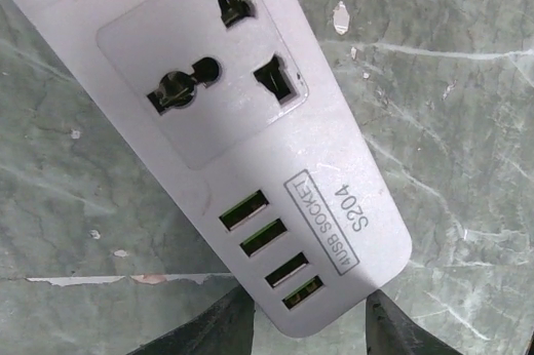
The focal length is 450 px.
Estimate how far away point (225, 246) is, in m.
0.116
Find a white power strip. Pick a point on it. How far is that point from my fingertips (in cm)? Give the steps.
Where the fingertips would meet: pixel (309, 295), depth ≈ 14.9 cm
White power strip: pixel (199, 68), depth ≈ 9.7 cm
Ahead = object depth - fingertip depth = 9.7 - 14.9 = -5.2 cm
Right of the fingertips ≈ -2.2 cm
Down from the fingertips ≈ -5.6 cm
Distance = sqrt(ahead^2 + right^2 + down^2) = sqrt((-5.2)^2 + (-2.2)^2 + (-5.6)^2) = 8.0 cm
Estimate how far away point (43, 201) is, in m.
0.121
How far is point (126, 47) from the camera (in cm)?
9.0
